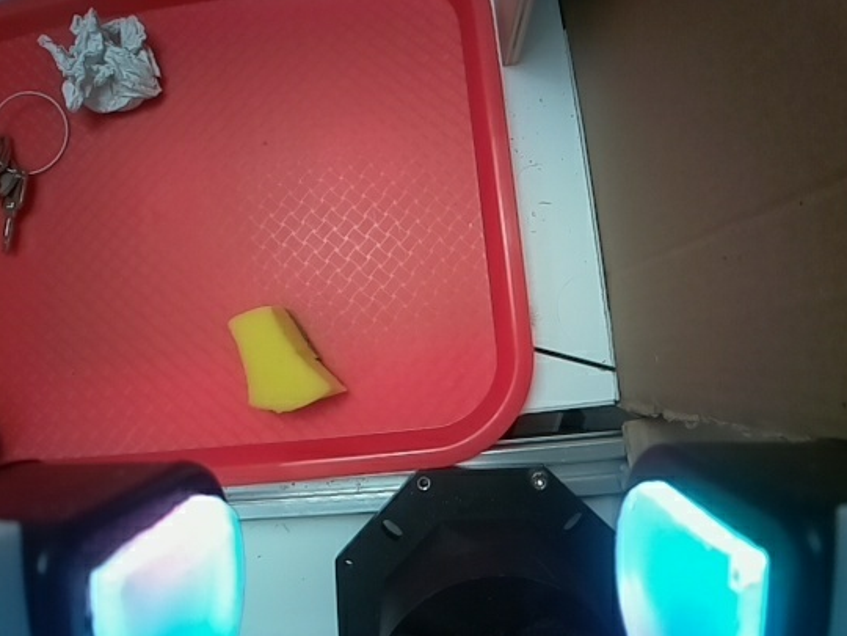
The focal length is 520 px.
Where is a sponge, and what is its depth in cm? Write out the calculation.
Pixel: (283, 361)
Edge pixels: (262, 306), (302, 407)
Span in pixels = sqrt((302 - 262)**2 + (407 - 306)**2) = 109 px
True span ~ 5.4 cm
Depth = focal length * true span / span in pixels = 520 * 5.4 / 109 = 25.8 cm
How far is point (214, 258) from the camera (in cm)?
29.3
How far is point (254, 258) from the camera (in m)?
0.293
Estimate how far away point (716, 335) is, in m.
0.186
